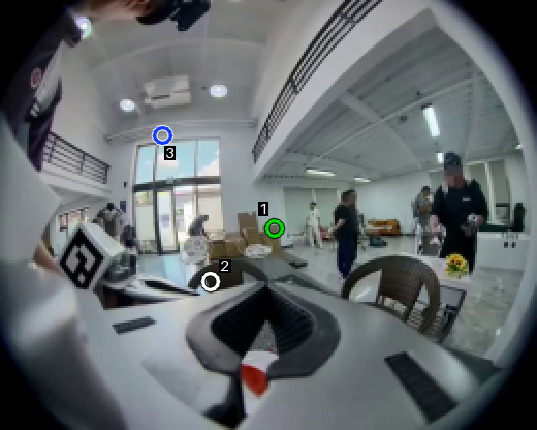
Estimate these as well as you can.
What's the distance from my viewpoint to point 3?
3.10 meters
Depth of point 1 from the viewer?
4.29 meters
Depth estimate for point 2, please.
0.78 meters
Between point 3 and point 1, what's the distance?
5.15 meters
